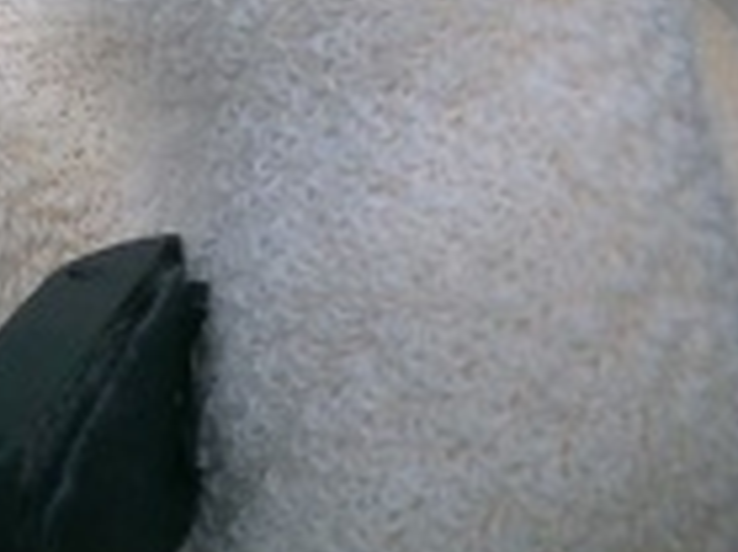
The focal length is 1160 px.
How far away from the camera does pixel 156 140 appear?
104 mm

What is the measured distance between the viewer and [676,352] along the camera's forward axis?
0.261 feet

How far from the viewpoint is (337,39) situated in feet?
0.306

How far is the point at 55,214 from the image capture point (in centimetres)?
11.0

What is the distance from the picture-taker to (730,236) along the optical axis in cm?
8.5

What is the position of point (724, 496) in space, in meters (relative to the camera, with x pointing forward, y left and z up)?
(0.078, -0.024, -0.015)

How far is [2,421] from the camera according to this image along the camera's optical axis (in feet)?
0.227

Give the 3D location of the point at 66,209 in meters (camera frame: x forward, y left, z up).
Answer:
(0.110, 0.028, 0.006)

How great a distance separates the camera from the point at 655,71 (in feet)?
0.279

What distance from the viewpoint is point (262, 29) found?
0.318 ft

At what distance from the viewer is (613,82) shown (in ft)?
0.278
